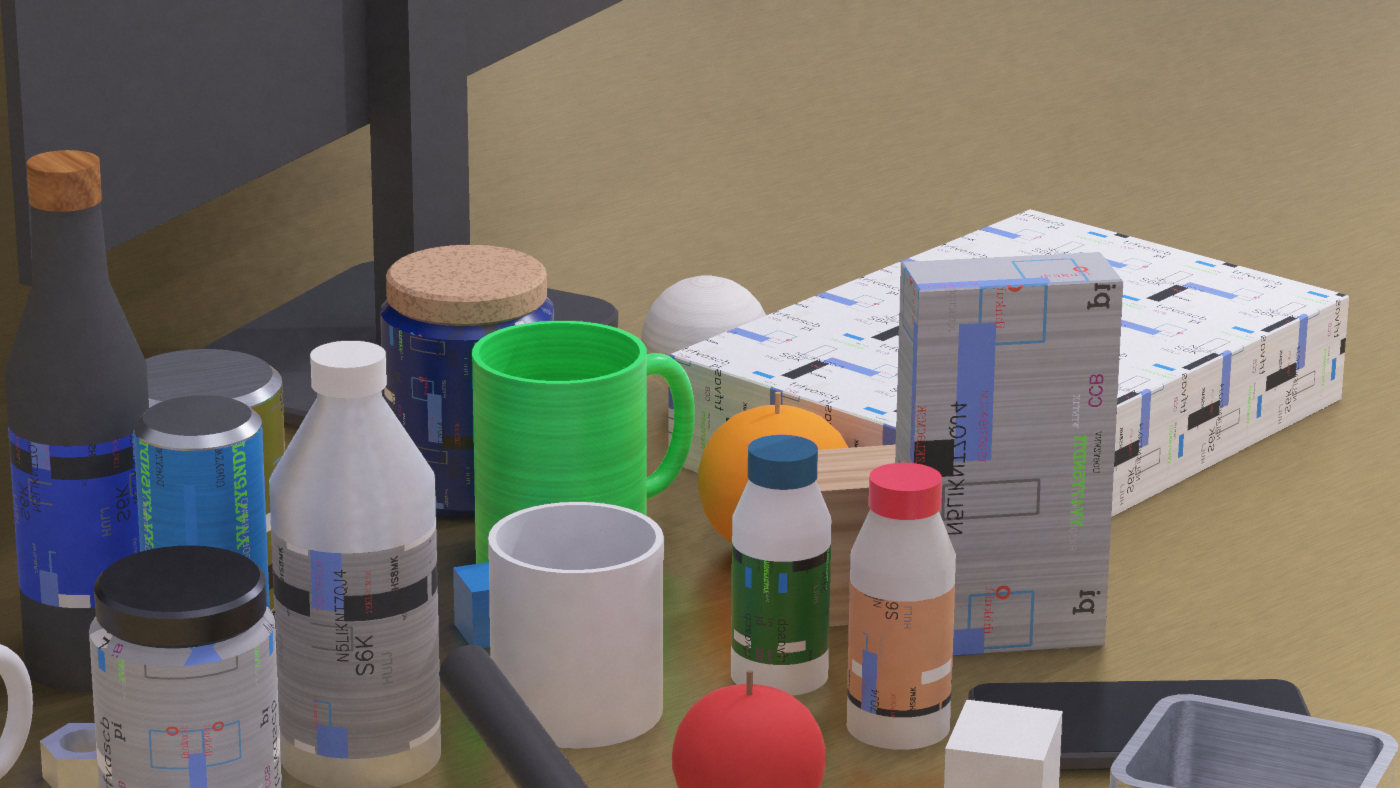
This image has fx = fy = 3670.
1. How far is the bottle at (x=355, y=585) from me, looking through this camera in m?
1.47m
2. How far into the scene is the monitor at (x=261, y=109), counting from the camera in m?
1.79m
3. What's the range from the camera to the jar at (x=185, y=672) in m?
1.37m
